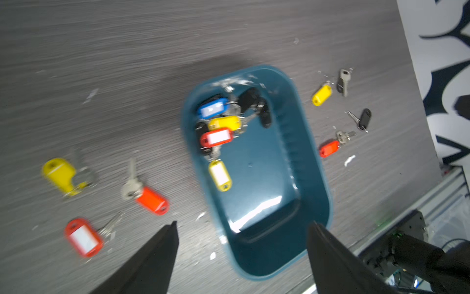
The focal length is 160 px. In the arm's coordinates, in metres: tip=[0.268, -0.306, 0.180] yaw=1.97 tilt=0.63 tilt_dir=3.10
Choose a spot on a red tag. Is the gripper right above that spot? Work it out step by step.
Red tag: pixel (84, 238)
Where the gripper would land: (212, 196)
Offset right in the picture ~ -0.149 m
Offset up in the picture ~ -0.050 m
Picture right, in the arm's axes = (cos(yaw), sin(yaw)) = (cos(1.97), sin(1.97)) = (-0.389, 0.921)
Picture up, in the arm's axes = (-sin(yaw), cos(yaw)) = (-0.921, -0.389)
Move = offset right * picture right + offset up * picture up = -0.149 * (-0.389, 0.921) + (-0.050) * (-0.921, -0.389) = (0.104, -0.118) m
New position = tip + move = (0.268, -0.306) + (0.104, -0.118) = (0.372, -0.424) m
Distance to move = sqrt(0.104**2 + (-0.118)**2) = 0.157 m
Lined up (within 0.02 m)? 0.157 >= 0.02, so no
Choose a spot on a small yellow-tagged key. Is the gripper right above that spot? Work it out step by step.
Small yellow-tagged key: pixel (230, 121)
Where the gripper would land: (212, 196)
Offset right in the picture ~ 0.033 m
Offset up in the picture ~ 0.093 m
Picture right, in the arm's axes = (cos(yaw), sin(yaw)) = (cos(1.97), sin(1.97)) = (-0.389, 0.921)
Picture up, in the arm's axes = (-sin(yaw), cos(yaw)) = (-0.921, -0.389)
Move = offset right * picture right + offset up * picture up = 0.033 * (-0.389, 0.921) + 0.093 * (-0.921, -0.389) = (-0.098, -0.006) m
New position = tip + move = (0.268, -0.306) + (-0.098, -0.006) = (0.170, -0.312) m
Distance to move = sqrt((-0.098)**2 + (-0.006)**2) = 0.098 m
Lined up (within 0.02 m)? 0.098 >= 0.02, so no
